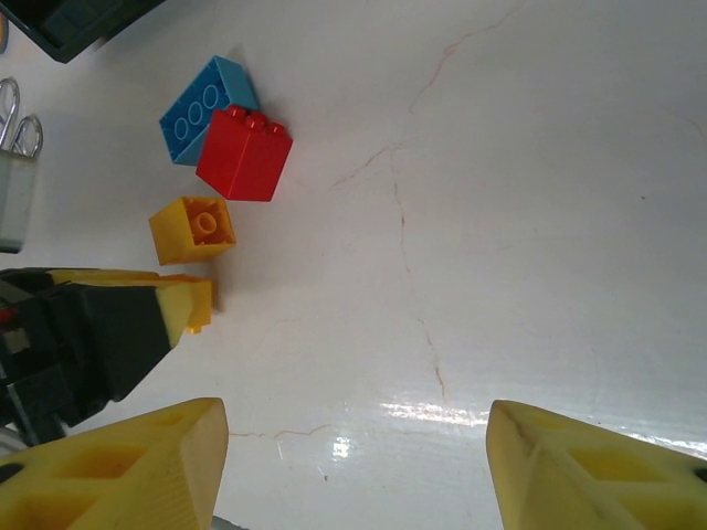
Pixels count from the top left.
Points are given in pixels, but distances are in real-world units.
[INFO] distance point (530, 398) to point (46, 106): 48 centimetres
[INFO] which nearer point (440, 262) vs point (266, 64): point (440, 262)
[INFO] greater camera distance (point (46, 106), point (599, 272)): point (46, 106)
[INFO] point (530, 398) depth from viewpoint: 18 centimetres
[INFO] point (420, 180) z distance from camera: 20 centimetres
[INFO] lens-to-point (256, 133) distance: 22 centimetres
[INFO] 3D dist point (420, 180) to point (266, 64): 12 centimetres
